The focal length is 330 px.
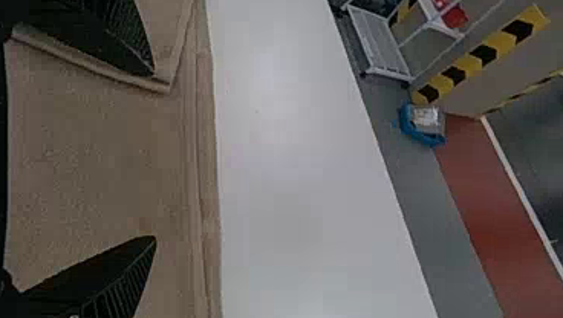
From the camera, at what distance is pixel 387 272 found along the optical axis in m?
0.356

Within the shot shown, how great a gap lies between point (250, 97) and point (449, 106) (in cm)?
226.9

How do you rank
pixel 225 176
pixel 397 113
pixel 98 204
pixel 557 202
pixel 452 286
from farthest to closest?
pixel 557 202 > pixel 397 113 > pixel 452 286 > pixel 225 176 > pixel 98 204

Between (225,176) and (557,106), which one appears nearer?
(225,176)

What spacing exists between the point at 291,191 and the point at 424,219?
157.2 centimetres

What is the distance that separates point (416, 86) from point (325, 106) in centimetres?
197.2

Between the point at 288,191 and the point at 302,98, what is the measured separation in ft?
0.440

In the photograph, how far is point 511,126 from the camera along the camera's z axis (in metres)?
2.934

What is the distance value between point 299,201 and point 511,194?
101.43 inches

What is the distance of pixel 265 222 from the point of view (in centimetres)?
31.1

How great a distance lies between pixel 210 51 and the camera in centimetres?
35.1

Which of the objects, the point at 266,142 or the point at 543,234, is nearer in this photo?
the point at 266,142

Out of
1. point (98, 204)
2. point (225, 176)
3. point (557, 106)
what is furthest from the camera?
point (557, 106)

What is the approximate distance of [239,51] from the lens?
398mm

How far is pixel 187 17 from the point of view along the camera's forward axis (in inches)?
13.86

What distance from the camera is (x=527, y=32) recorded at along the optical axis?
5.465 feet

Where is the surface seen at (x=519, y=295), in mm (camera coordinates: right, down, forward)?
(1326, 763, 1832)

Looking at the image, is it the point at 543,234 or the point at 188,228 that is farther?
the point at 543,234

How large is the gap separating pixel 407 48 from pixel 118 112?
7.456 feet

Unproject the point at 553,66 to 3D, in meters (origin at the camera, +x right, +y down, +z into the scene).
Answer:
(1.719, -0.587, 2.058)

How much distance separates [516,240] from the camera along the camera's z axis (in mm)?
2084

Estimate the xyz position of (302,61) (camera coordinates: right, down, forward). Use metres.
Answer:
(0.028, -0.132, 0.449)

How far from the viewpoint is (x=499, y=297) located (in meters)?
1.737
